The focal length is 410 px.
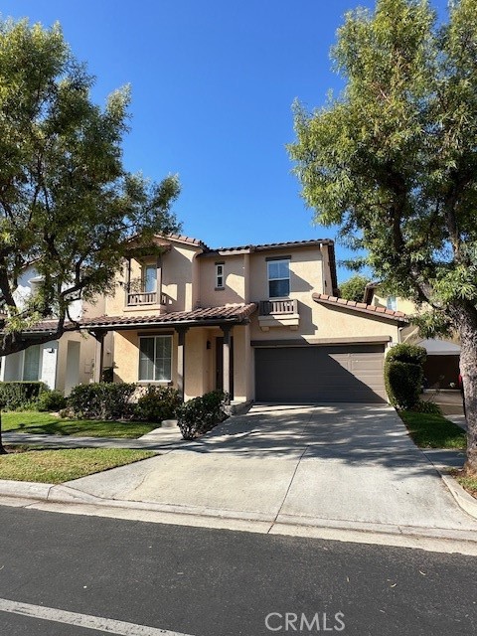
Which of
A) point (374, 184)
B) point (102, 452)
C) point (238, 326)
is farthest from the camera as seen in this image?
point (238, 326)

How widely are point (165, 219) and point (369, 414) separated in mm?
8911

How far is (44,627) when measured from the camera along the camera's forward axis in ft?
10.1

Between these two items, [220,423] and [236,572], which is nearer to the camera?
[236,572]

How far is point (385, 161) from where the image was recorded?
266 inches

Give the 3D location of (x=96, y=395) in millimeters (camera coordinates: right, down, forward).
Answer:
(-5016, 2728, 14570)

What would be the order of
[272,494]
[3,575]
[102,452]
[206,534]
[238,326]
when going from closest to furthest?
[3,575] < [206,534] < [272,494] < [102,452] < [238,326]

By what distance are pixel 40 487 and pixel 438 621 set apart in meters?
5.74

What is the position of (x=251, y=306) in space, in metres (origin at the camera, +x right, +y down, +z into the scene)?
(0.54, -0.46, 16.48)

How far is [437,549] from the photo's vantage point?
176 inches

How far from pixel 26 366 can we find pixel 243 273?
36.8ft

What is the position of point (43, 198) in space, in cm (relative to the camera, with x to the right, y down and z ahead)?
(-434, -266, 915)

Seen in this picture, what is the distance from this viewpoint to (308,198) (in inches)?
295

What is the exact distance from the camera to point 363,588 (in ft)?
11.9

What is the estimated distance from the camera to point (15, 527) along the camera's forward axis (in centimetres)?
514

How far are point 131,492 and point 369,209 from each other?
21.1ft

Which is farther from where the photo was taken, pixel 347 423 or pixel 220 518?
pixel 347 423

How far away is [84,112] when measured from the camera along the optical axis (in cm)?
899

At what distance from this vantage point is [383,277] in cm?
800

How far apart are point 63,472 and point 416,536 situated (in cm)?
567

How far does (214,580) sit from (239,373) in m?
12.8

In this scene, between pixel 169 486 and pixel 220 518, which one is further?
pixel 169 486

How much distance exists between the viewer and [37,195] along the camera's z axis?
30.0 feet
